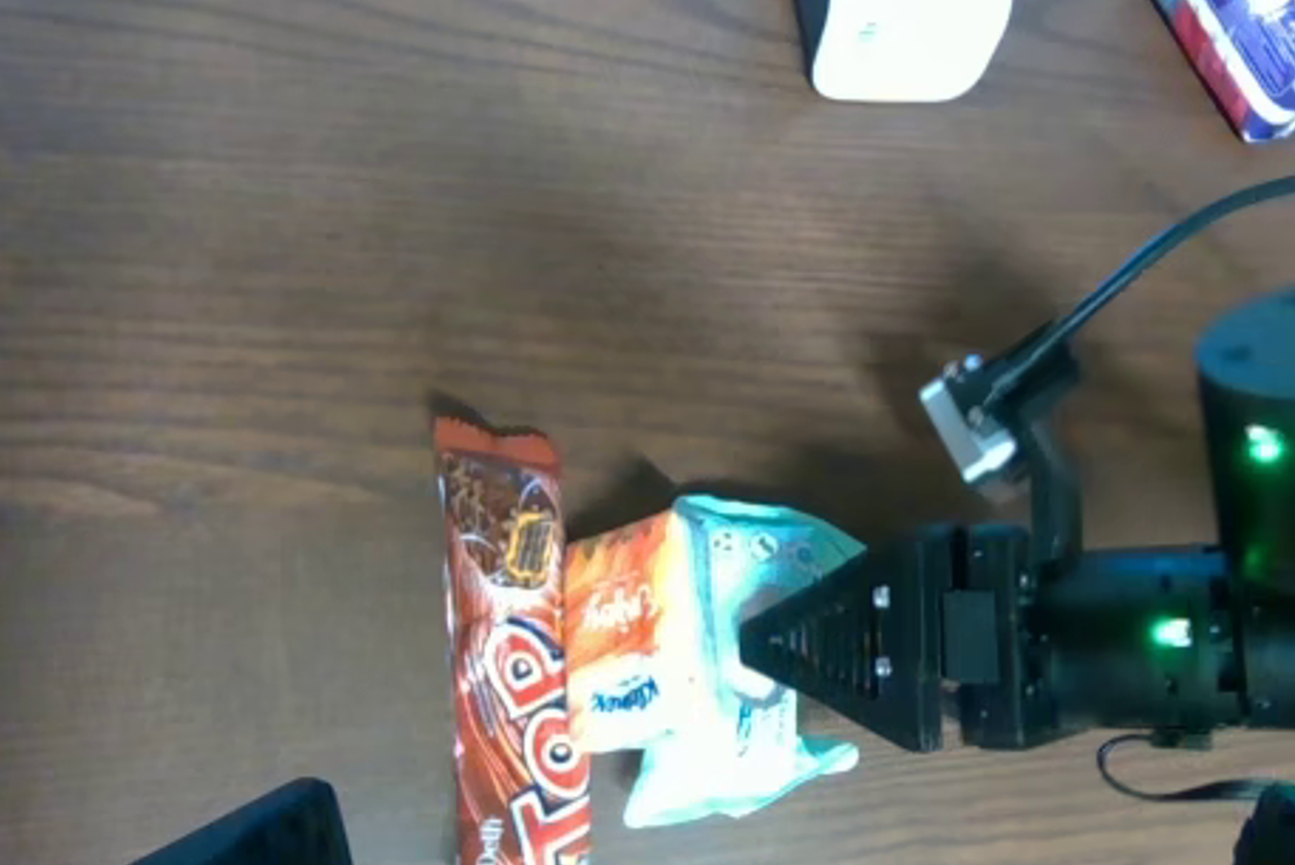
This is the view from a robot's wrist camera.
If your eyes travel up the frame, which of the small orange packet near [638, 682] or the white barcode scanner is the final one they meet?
the white barcode scanner
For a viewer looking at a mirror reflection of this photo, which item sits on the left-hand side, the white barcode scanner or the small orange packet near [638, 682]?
the white barcode scanner
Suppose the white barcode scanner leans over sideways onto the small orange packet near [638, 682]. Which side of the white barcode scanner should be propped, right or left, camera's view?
left
